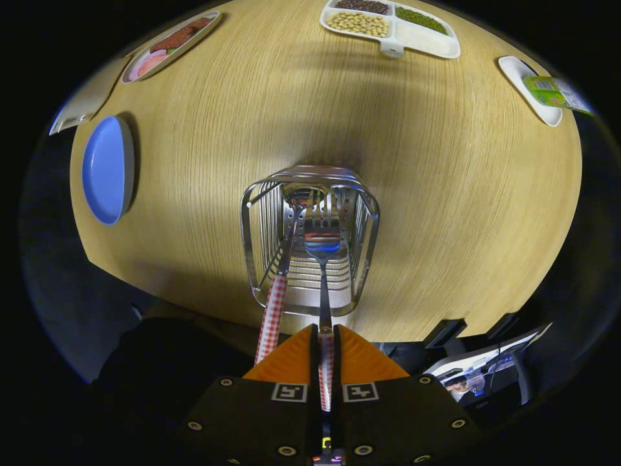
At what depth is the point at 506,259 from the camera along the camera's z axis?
0.703 feet

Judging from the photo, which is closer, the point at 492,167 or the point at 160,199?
the point at 492,167

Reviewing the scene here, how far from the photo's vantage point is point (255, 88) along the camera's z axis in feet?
0.534

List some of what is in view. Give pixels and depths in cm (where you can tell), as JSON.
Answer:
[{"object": "desk", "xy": [456, 193], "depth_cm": 18.9}, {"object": "wire cutlery holder", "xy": [306, 271]}]

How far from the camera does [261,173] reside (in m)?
0.208

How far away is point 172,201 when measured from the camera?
236 millimetres

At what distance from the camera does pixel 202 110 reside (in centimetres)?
17.7

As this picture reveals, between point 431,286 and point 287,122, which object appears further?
point 431,286

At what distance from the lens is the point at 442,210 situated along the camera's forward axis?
0.656 ft

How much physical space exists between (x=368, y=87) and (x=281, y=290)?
22.3 cm

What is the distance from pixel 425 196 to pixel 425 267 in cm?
10.6

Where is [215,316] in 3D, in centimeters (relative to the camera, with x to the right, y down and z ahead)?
(-18.2, 17.7, 34.2)

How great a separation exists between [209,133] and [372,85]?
179 mm

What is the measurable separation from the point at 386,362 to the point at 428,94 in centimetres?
25.3

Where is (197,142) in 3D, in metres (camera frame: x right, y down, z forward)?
(-0.130, -0.119, 0.196)

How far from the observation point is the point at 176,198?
232mm

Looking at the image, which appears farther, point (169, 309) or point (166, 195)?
point (169, 309)

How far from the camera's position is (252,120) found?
181mm
